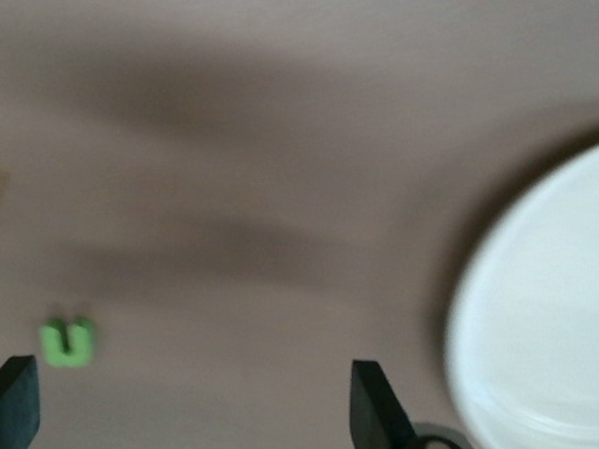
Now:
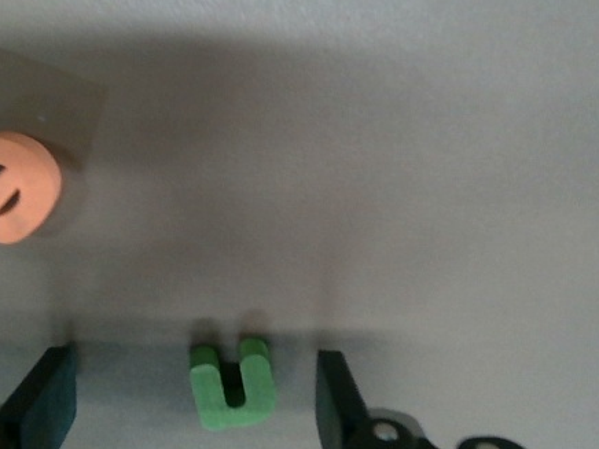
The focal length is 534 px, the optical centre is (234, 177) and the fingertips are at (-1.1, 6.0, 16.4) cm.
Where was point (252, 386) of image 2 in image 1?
[78, 345]
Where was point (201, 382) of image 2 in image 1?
[49, 337]
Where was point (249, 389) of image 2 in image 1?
[77, 346]
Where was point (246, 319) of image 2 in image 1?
[80, 306]
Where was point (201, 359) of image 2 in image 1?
[50, 324]
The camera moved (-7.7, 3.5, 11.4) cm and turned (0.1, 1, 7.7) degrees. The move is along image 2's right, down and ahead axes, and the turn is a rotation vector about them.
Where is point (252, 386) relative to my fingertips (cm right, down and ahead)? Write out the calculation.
Same point in image 1: (78, 345)
Lens distortion: small
With the camera's turn undone = (78, 345) rotated by (-0.1, -1, -7.7) degrees = (92, 367)
Shift in x = 92 - 252 = -160 px
Pixels from centre = 92 - 234 = -142 px
Depth = (focal length * move right - pixels from centre * move ahead) / shift = (534 * (-7.7) - (-142) * 11.4) / (-160) = (-4111.8 - (-1618.8)) / (-160) = -2493 / (-160) = 15.6 cm
Right of the camera = (x - centre x) * depth / focal length = (252 - 234) * 15.6 / 534 = 0.5 cm
Down from the camera = (y - centre y) * depth / focal length = (386 - 177) * 15.6 / 534 = 6.1 cm
From the fingertips = (right, down, depth) - fingertips = (0.5, 6.1, 15.6) - (-1.1, 6.0, 16.4) = (1.6, 0.1, -0.8) cm
Between the fingers? yes
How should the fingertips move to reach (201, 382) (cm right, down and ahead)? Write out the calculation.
Same point in image 1: (49, 337)
Lens distortion: small
With the camera's turn undone = (49, 337) rotated by (-0.1, -1, -7.7) degrees = (62, 363)
Shift in x = 62 - 201 = -139 px
Pixels from centre = 62 - 234 = -172 px
Depth = (focal length * move right - pixels from centre * move ahead) / shift = (534 * (-7.7) - (-172) * 11.4) / (-139) = (-4111.8 - (-1960.8)) / (-139) = -2151 / (-139) = 15.5 cm
Right of the camera = (x - centre x) * depth / focal length = (201 - 234) * 15.5 / 534 = -1.0 cm
Down from the camera = (y - centre y) * depth / focal length = (382 - 177) * 15.5 / 534 = 6.0 cm
From the fingertips = (right, down, depth) - fingertips = (-1.0, 6.0, 15.5) - (-1.1, 6.0, 16.4) = (0.1, 0.0, -0.9) cm
Between the fingers? yes
